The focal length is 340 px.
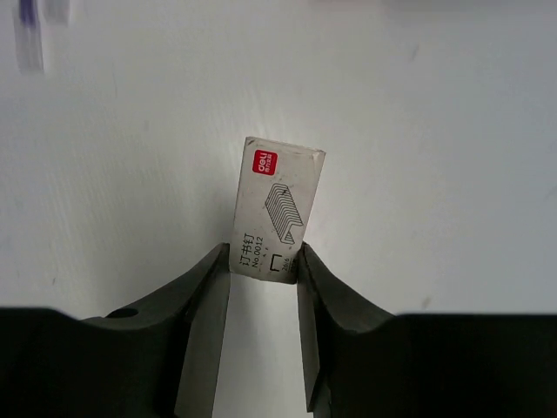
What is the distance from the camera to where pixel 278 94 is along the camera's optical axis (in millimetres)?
272

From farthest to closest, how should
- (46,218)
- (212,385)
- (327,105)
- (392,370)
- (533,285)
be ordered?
(533,285) → (327,105) → (46,218) → (212,385) → (392,370)

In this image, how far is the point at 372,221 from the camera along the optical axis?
0.912 ft

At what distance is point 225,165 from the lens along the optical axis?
26.1cm

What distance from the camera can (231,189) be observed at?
260 mm

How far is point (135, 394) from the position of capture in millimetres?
58

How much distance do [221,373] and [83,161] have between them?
0.183 m

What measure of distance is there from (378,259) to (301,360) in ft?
0.327

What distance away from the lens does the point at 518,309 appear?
296 millimetres

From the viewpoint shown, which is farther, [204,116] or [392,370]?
[204,116]

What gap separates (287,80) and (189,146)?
95 millimetres

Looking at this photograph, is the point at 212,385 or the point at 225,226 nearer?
the point at 212,385

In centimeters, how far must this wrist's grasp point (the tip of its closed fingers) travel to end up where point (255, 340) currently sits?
13.3

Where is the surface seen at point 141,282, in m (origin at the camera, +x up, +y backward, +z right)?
(-0.049, -0.245, -0.099)

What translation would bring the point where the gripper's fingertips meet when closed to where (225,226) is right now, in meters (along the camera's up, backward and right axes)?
(0.007, -0.108, -0.034)

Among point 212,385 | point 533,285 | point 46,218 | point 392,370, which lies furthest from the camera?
point 533,285

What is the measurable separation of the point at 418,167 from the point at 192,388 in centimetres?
26.1

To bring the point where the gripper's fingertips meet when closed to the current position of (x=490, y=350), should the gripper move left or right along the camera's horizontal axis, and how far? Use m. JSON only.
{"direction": "right", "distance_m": 0.026}

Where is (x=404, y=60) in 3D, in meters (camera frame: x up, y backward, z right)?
(0.133, -0.293, 0.109)

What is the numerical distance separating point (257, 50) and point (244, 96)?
0.040 m

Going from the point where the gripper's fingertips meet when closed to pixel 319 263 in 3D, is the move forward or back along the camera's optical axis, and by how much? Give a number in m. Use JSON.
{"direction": "back", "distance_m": 0.029}

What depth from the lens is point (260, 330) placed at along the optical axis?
0.843 feet

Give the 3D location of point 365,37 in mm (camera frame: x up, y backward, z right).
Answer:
(151, -288, 73)

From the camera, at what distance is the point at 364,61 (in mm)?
286

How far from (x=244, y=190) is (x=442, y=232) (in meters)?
0.222

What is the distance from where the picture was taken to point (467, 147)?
0.977 feet
